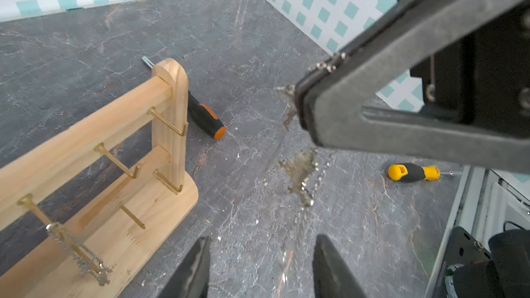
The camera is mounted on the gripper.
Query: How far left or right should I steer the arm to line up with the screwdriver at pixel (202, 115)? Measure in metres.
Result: left 0.087 m
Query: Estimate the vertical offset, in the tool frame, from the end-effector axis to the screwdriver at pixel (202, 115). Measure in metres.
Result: down 0.081 m
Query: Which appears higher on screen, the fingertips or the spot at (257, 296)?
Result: the fingertips
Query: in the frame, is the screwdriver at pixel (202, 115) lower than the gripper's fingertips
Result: no
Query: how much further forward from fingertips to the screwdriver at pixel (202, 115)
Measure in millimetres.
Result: ~268 mm
